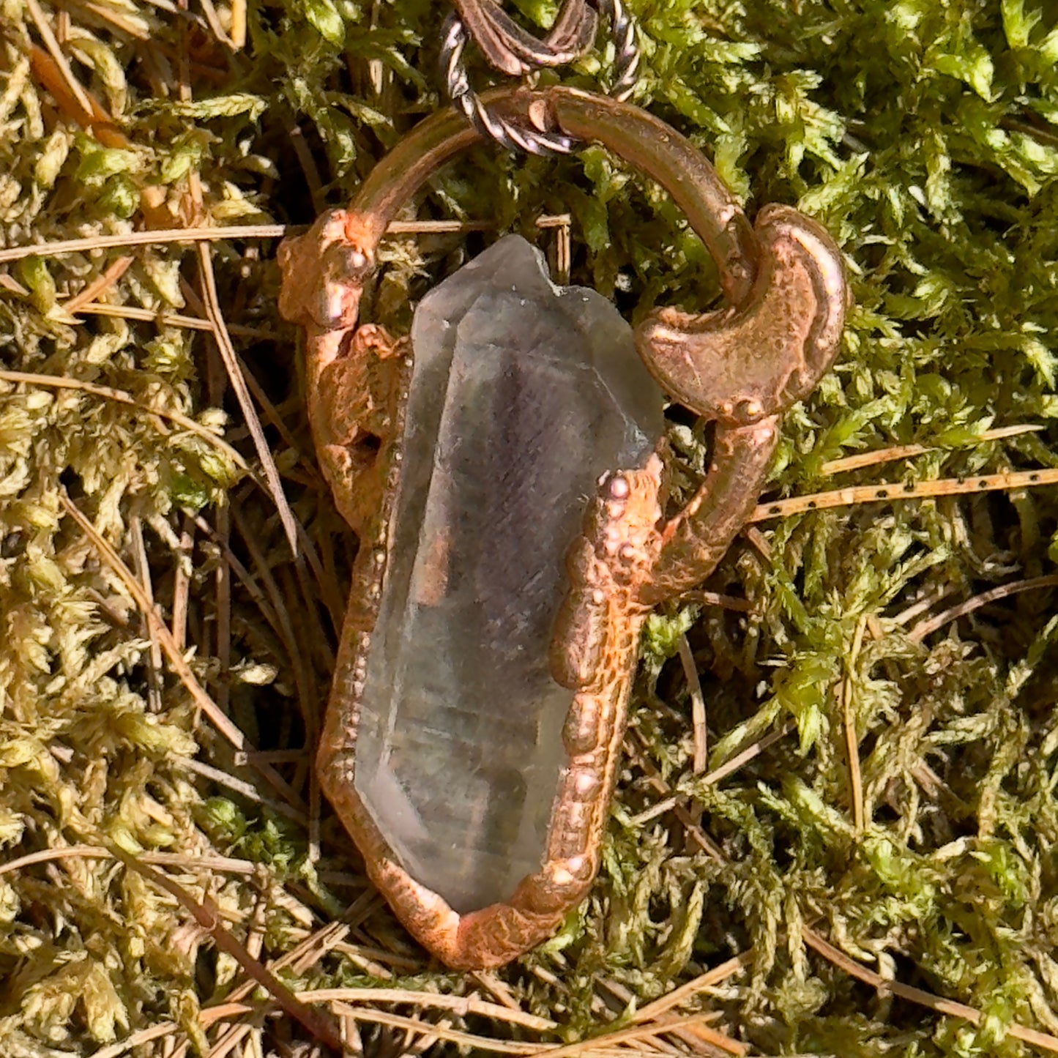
The clear crystal located at column 487, row 563 length?
A. 0.013 m
B. 0.025 m
C. 0.047 m
D. 0.089 m
Answer:
C.
Roughly how long would you say the pendant located at column 514, row 513 is?
A. 0.111 m
B. 0.196 m
C. 0.063 m
D. 0.348 m
Answer:
C.
